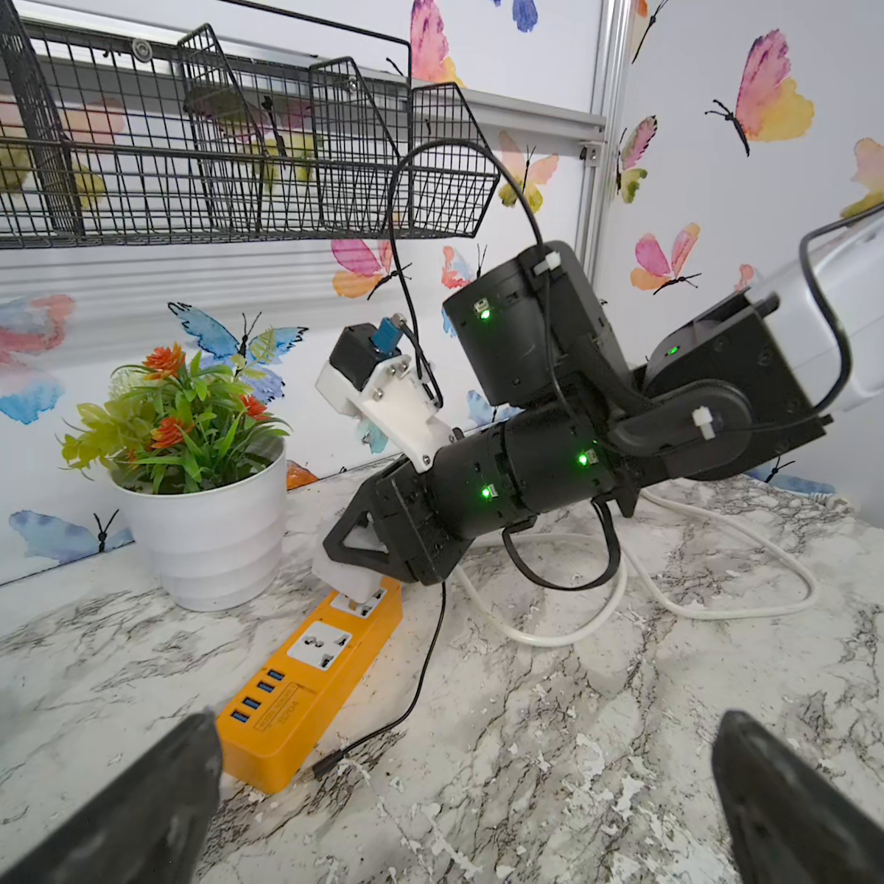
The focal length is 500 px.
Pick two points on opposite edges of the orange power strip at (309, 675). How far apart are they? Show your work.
Physical span ≈ 5.6 cm
Edges: (276, 652), (346, 700)
Apparent span = √((346 − 276)² + (700 − 652)²) = 85 px
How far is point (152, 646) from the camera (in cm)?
37.0
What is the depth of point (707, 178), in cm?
66.7
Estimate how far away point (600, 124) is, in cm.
72.4
